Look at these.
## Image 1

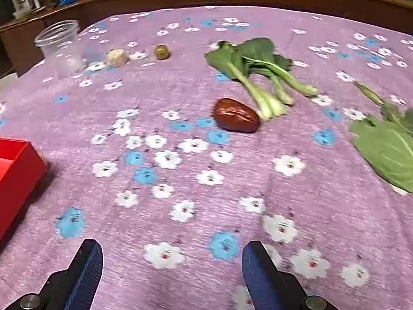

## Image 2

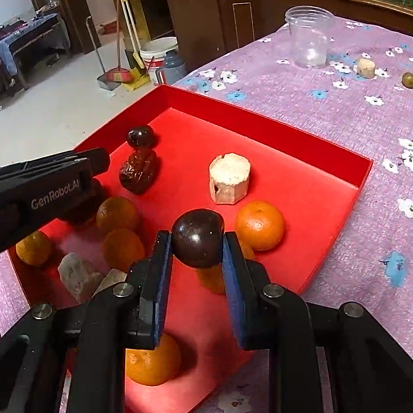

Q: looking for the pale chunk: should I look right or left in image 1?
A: left
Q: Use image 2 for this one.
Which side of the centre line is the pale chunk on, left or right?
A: right
